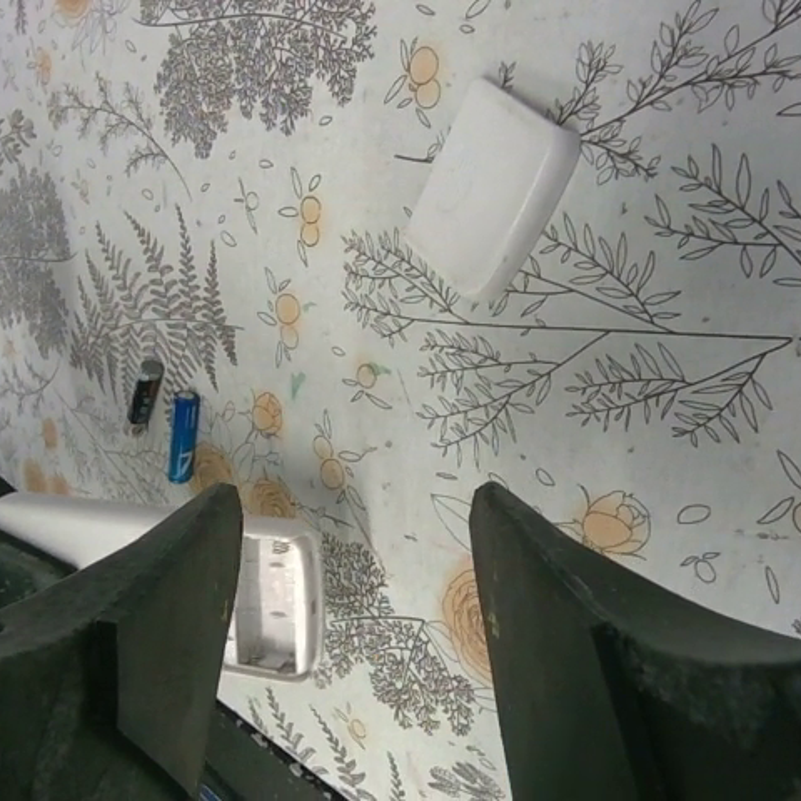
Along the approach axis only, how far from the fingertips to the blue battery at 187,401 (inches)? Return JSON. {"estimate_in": 4.6}
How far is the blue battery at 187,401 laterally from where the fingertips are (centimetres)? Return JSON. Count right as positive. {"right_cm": -7.2}
